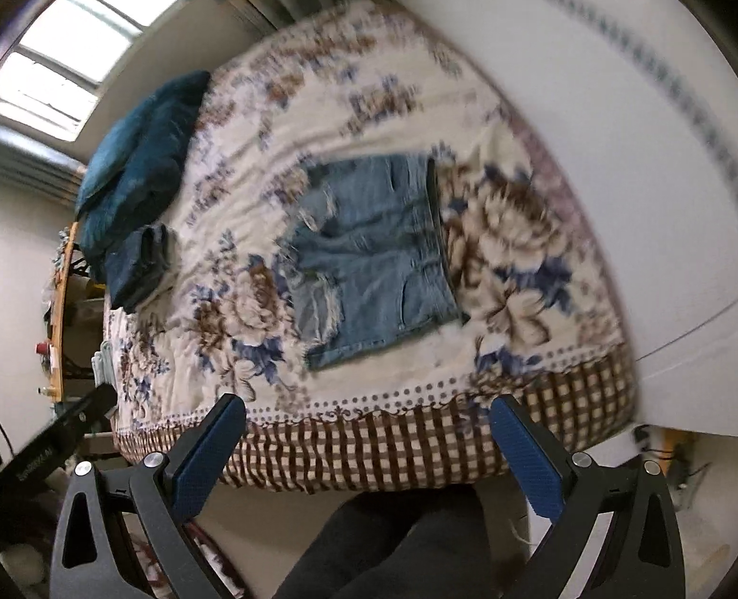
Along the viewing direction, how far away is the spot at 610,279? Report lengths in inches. around 15.9 in
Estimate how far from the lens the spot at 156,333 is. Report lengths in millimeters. around 710 mm
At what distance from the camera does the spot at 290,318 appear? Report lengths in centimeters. around 57.1 cm
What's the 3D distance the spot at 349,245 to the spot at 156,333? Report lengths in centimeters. around 65.1 cm
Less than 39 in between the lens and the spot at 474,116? yes
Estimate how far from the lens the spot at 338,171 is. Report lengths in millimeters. around 613 mm
